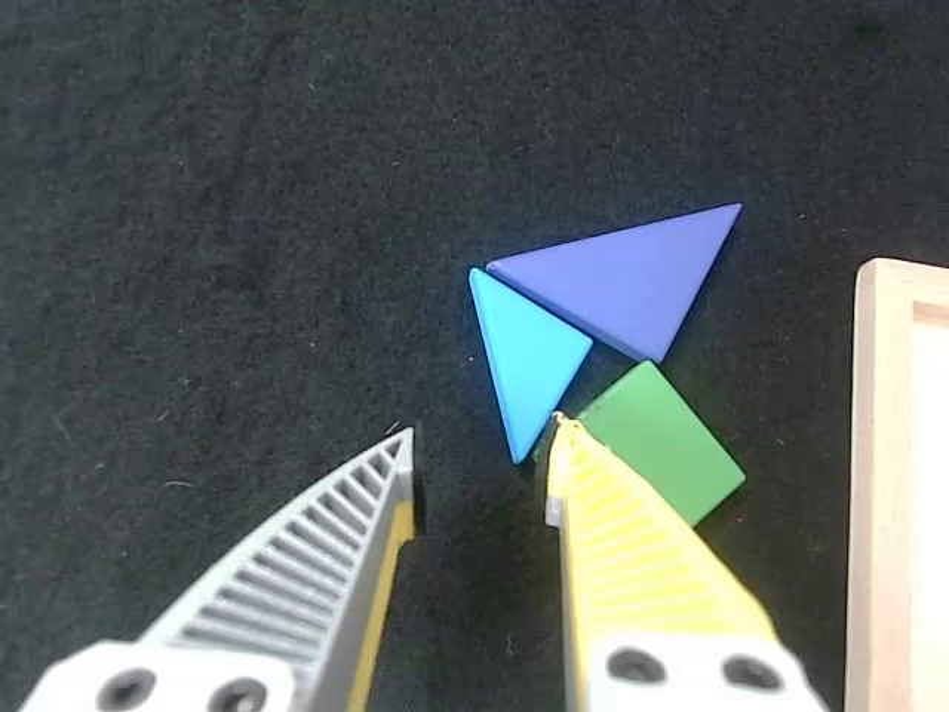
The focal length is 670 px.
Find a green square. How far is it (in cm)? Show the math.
Pixel: (663, 439)
Edges: (610, 387), (715, 506)
Apparent span = √((715 - 610)² + (506 - 387)²) = 159 px
Real span ≈ 3.5 cm
Depth = focal length × real span / apparent span = 670 × 3.5 / 159 = 14.7 cm
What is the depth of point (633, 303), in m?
0.16
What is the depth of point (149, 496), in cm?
15.4
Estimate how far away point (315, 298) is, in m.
0.17
